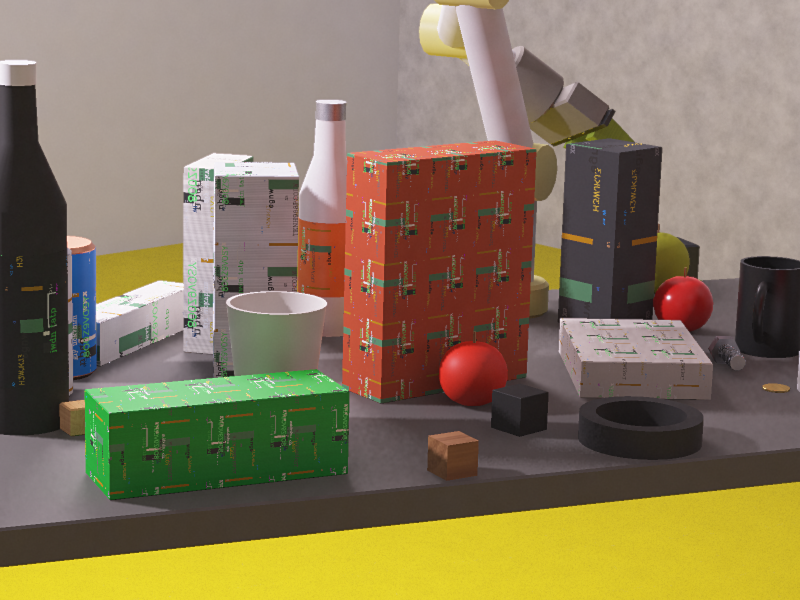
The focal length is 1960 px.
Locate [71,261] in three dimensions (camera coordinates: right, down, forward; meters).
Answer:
(-0.283, -0.033, 1.691)

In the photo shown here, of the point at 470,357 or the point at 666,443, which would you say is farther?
the point at 470,357

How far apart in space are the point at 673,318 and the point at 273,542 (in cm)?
134.2

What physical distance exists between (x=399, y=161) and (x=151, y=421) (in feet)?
1.185

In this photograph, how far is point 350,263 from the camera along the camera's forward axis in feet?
5.699

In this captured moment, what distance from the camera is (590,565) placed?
3.123 metres

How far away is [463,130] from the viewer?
5793mm

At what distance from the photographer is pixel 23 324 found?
1.586 m

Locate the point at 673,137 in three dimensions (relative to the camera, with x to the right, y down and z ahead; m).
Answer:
(0.729, -0.433, 5.224)

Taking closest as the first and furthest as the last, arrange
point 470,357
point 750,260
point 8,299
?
point 8,299, point 470,357, point 750,260

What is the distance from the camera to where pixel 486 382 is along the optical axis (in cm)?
169.9

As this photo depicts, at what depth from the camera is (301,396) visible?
150.0 cm

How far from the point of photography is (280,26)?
560.9cm

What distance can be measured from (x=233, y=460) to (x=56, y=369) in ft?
0.684

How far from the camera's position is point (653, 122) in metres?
5.267

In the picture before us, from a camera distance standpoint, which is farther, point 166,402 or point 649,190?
point 649,190

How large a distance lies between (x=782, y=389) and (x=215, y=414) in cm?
58.9
